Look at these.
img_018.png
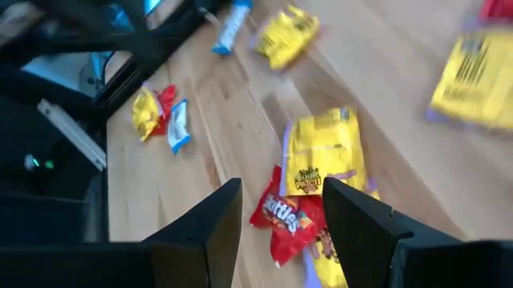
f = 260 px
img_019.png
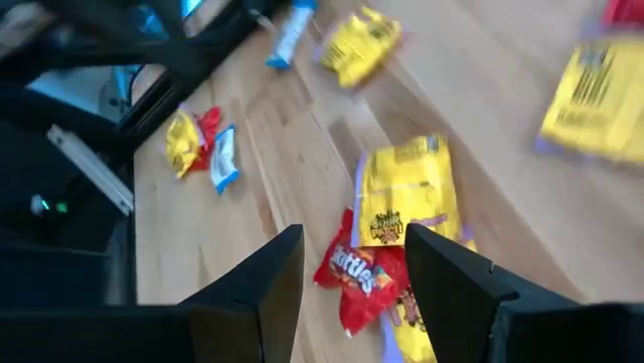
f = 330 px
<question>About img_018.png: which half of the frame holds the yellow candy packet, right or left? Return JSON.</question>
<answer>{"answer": "left"}</answer>
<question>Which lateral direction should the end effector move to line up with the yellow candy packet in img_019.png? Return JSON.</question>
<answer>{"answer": "left"}</answer>
